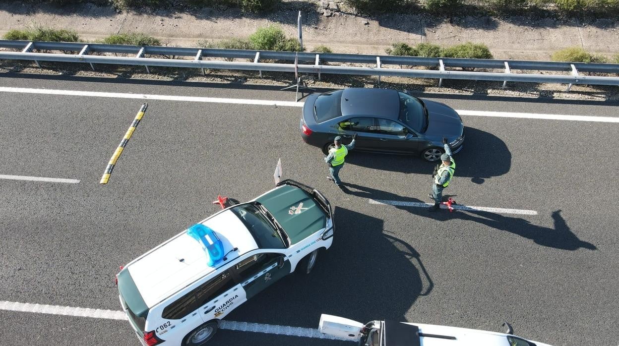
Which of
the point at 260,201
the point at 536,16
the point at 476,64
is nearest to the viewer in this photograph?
the point at 260,201

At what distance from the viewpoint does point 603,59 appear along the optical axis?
12.0 m

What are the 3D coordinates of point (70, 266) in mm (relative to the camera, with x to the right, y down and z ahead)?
(-4843, 1902, 7875)

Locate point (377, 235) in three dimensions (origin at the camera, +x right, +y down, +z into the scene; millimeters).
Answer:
(1460, 1332, 8328)

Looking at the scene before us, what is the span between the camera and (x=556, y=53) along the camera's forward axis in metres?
12.1

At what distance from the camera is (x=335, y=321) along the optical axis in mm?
6219

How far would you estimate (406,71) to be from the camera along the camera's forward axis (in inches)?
441

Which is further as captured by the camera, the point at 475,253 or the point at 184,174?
the point at 184,174

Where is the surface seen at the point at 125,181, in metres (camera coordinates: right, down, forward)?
(-4.40, 0.21, 9.32)

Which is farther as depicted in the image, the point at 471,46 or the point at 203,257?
the point at 471,46

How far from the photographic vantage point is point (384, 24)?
45.1ft

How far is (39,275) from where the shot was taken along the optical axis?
25.5 ft

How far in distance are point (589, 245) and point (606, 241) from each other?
390mm

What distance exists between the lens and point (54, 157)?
982cm

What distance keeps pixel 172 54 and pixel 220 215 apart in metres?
7.27

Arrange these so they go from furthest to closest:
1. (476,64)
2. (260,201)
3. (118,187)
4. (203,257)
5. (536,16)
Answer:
(536,16) > (476,64) > (118,187) > (260,201) > (203,257)

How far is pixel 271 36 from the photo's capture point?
12250 mm

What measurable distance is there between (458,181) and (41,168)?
10169 millimetres

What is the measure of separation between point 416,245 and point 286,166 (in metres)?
3.57

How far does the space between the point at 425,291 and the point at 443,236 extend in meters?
1.38

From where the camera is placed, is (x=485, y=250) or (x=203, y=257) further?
(x=485, y=250)

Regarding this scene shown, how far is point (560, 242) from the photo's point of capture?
816 cm

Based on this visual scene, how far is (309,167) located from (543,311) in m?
5.63
